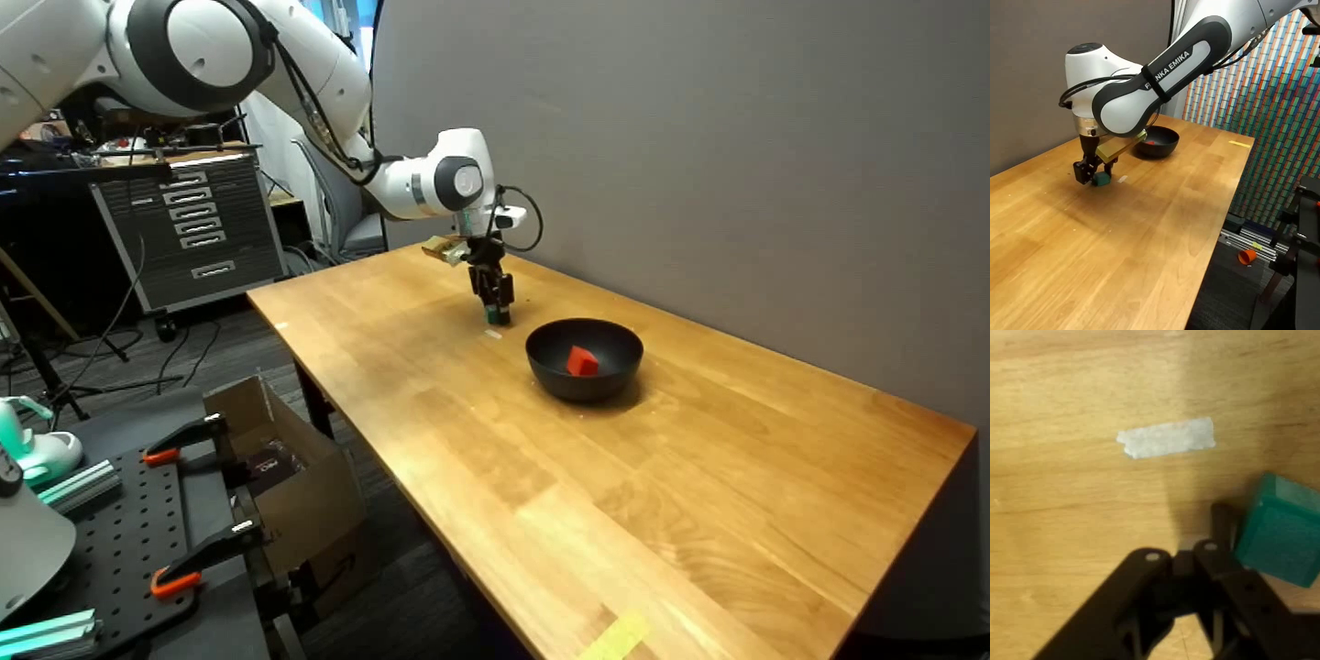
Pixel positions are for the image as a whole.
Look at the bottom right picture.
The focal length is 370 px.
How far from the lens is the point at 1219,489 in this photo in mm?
158

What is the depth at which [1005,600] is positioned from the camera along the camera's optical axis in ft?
0.74

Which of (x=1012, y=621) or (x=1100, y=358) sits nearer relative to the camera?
(x=1100, y=358)

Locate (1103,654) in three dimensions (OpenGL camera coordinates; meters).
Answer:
(-0.011, -0.034, -0.083)

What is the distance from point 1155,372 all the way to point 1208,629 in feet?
0.31

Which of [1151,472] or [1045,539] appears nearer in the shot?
[1151,472]

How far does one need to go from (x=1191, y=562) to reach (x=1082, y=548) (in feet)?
0.28

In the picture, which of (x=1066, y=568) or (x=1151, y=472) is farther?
(x=1066, y=568)

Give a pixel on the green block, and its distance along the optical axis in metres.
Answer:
(1289, 535), 0.127 metres

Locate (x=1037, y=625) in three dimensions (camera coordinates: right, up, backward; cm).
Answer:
(-6.6, -7.5, -22.7)

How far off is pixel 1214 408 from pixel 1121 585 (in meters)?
0.08

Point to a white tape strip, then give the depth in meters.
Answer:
(1166, 438), 0.155 meters

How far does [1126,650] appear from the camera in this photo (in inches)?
3.30

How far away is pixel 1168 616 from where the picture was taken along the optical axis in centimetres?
11.8

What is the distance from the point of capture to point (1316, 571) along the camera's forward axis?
131mm

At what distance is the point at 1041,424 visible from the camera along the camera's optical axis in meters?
0.17

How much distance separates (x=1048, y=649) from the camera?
0.09 m

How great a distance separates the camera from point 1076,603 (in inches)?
8.31

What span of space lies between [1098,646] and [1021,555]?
13.4 centimetres
